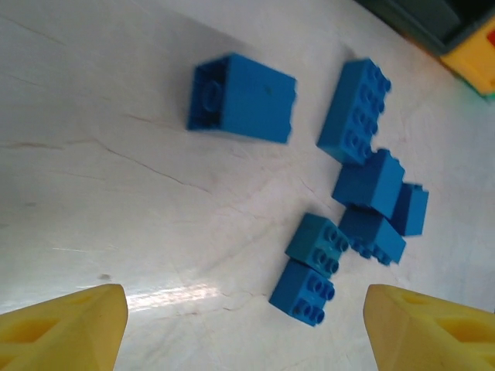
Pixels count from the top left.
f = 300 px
The large blue lego seen at (302,294) is the target; the vertical direction the square blue brick seen at (370,185) needs to travel in the image is down.
With the camera unmoved, the horizontal direction the square blue brick seen at (370,185) must move in to be centred is left.
Best lateral move for the gripper to clear the large blue lego seen at (302,294): left.
